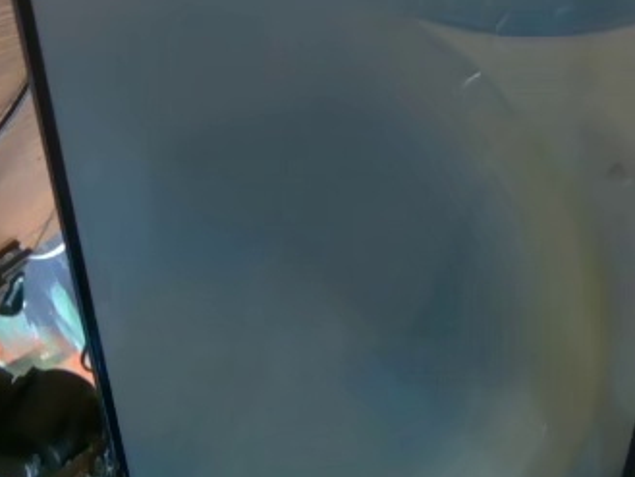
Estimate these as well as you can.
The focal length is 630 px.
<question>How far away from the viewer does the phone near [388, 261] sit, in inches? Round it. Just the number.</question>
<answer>3</answer>
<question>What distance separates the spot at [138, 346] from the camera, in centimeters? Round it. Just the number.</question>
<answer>8</answer>
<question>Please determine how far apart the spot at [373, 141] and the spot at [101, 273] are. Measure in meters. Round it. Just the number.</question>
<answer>0.04</answer>
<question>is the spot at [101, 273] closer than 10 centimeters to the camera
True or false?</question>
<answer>true</answer>
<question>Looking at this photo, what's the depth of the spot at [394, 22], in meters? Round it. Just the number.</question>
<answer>0.06</answer>
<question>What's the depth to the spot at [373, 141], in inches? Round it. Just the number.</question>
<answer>3</answer>
